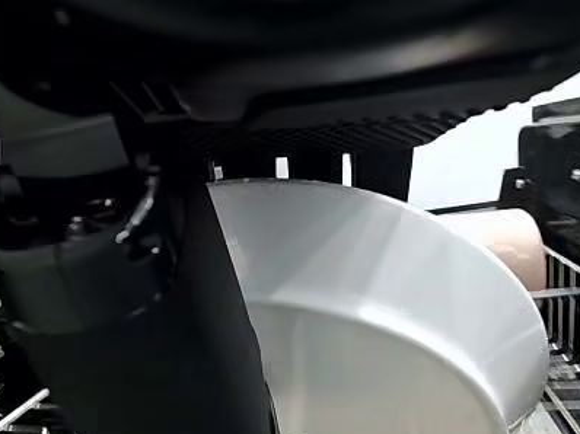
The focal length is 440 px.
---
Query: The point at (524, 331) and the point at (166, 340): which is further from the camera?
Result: point at (524, 331)
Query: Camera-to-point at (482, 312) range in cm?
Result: 12.3
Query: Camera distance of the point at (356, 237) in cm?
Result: 11.6
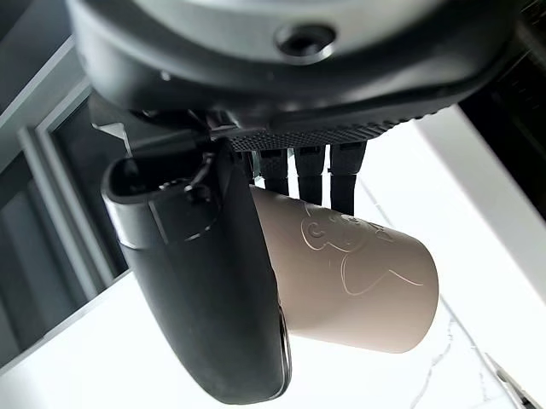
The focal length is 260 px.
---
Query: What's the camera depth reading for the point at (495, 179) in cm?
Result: 22.1
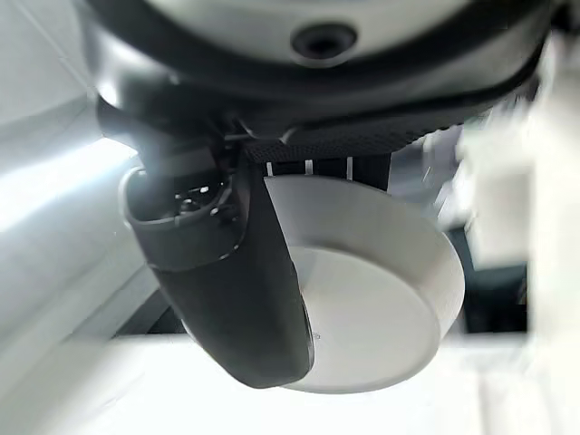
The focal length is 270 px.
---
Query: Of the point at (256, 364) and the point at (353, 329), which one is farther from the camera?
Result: point at (353, 329)
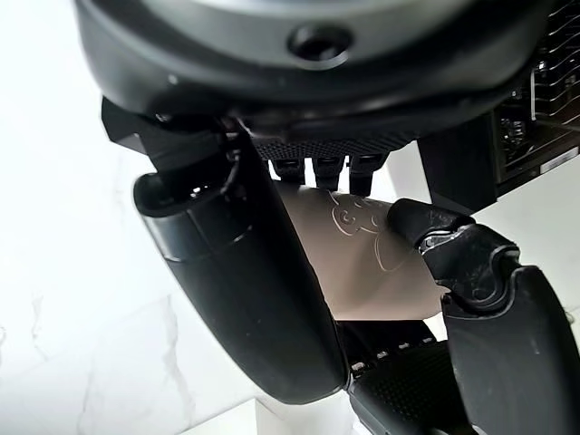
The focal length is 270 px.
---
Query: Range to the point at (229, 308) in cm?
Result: 6.6
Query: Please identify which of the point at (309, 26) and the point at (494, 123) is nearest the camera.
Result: point at (309, 26)
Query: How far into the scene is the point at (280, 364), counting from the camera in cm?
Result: 7.4
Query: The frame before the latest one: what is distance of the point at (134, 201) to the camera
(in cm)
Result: 5.9
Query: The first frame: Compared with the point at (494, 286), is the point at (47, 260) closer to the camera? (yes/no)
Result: yes
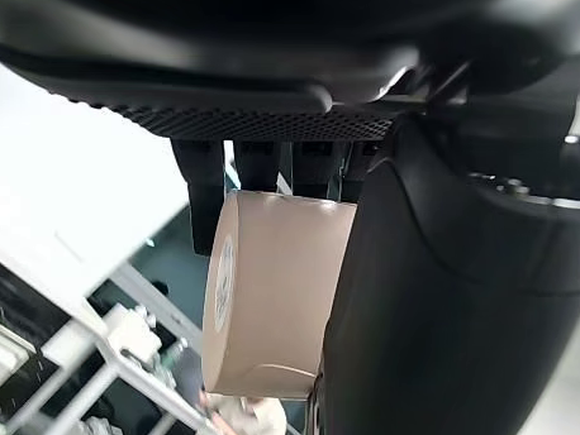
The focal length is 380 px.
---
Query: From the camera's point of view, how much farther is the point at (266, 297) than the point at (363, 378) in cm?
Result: 5.2
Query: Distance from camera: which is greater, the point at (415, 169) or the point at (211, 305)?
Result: point at (211, 305)
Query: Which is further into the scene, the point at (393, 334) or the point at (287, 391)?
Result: point at (287, 391)
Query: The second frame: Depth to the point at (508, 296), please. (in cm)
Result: 24.9
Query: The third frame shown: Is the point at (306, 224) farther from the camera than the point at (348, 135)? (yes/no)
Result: yes
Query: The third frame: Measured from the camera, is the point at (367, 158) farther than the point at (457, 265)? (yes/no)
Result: no
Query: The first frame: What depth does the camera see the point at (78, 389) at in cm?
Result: 6.2
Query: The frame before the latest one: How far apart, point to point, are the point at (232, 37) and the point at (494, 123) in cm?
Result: 39.9
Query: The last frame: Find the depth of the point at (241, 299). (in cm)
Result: 12.3
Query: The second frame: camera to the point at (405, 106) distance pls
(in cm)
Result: 5.5
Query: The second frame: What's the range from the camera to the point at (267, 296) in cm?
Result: 7.6
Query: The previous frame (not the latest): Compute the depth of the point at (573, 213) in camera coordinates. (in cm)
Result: 42.4
